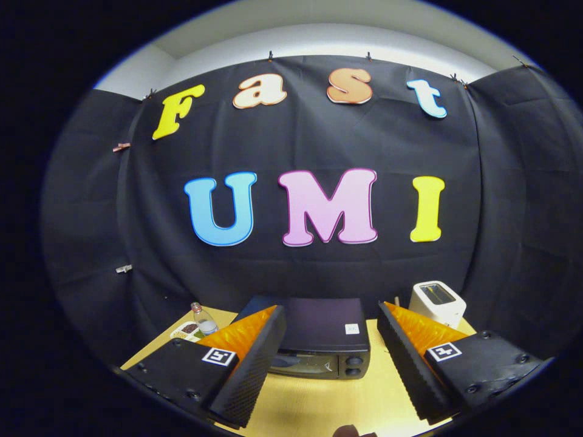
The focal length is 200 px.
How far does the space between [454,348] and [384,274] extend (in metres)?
0.786

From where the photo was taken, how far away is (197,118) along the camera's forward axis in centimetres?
79.4

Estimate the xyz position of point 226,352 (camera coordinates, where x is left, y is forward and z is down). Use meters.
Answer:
(0.036, 0.070, 0.071)

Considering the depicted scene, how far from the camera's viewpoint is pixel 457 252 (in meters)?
0.686

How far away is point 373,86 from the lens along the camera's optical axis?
0.683 m

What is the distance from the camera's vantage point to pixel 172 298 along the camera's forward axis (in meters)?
0.850

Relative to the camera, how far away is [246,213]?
2.613 ft

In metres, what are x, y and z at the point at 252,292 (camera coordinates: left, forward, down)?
(0.186, 0.828, 0.372)

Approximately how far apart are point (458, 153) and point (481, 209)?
348mm

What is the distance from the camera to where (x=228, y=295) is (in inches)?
33.47

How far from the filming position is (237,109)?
0.767 meters

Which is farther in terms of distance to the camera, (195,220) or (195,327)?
(195,220)

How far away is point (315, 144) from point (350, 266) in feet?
1.894

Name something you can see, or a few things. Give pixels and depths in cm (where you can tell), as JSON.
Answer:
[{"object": "white slot toaster", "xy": [437, 301]}, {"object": "small clear bottle", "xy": [203, 319]}, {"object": "toaster oven", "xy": [320, 343]}, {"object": "glass door", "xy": [302, 363]}, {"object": "tabletop", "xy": [314, 406]}, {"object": "small pale sticker", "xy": [352, 329], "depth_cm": 34.2}]

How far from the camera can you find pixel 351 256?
29.59 inches

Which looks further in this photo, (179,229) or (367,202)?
(179,229)

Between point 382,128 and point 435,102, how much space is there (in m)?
0.413
